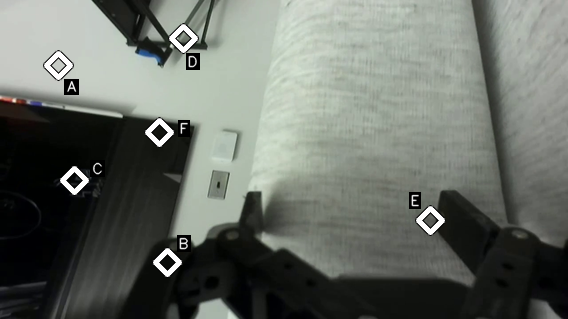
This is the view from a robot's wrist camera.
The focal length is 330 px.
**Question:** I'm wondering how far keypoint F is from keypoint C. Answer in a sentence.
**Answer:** It's about 38 cm.

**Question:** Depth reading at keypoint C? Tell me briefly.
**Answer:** Close to 131 cm.

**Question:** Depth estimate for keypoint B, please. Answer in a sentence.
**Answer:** That's 10 cm.

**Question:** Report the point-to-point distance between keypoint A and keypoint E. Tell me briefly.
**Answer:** Straight line: 177 cm.

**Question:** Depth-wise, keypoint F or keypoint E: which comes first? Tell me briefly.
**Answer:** keypoint E

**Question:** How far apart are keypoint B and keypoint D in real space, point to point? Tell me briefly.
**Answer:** 159 cm or so.

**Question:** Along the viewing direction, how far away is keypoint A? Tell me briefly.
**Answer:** 147 cm from the camera.

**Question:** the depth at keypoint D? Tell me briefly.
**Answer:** 151 cm, roughly.

